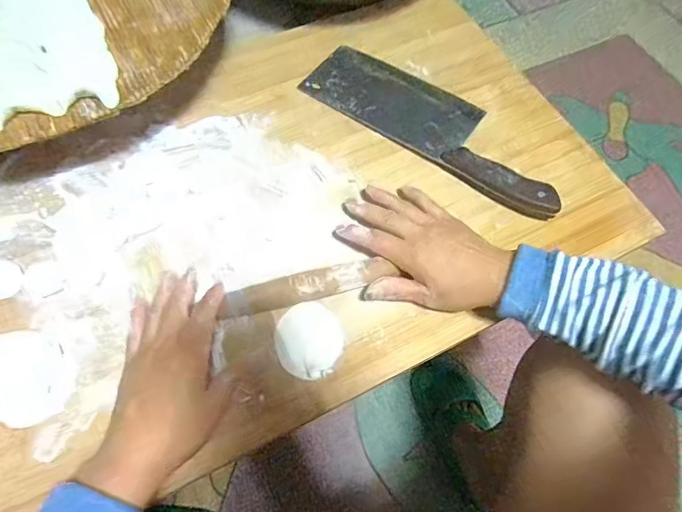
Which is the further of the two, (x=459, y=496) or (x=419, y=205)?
(x=459, y=496)

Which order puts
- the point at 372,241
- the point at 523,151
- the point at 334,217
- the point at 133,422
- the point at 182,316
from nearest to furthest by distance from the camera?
the point at 133,422 < the point at 182,316 < the point at 372,241 < the point at 334,217 < the point at 523,151

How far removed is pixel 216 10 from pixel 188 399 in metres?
0.385

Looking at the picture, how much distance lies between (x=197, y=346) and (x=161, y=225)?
0.530 feet

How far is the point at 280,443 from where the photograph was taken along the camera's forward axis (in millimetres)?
814

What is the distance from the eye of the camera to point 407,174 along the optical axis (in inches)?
18.52

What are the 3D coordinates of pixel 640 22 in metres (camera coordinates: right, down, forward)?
(0.984, -0.764, 1.428)

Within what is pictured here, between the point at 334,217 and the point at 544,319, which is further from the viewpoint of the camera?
the point at 334,217

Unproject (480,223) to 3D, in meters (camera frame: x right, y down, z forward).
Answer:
(0.148, -0.035, 0.462)

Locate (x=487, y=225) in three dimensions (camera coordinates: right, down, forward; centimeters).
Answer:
(15.5, -3.3, 46.1)

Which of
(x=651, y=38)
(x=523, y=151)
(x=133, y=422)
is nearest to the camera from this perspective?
(x=133, y=422)

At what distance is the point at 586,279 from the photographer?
34.7 cm

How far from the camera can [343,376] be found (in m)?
0.383

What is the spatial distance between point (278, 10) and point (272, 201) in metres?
0.296

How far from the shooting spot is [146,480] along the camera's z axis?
0.909ft

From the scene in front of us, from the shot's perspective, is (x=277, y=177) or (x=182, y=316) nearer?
(x=182, y=316)

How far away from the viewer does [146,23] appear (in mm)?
443

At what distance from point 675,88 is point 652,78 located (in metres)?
0.067

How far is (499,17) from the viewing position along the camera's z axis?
1.386 metres

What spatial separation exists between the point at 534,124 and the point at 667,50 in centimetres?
129.2

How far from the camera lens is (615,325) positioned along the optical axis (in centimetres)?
33.1

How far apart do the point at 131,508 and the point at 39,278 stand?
25.2cm

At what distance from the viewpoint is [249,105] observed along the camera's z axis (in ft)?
1.689
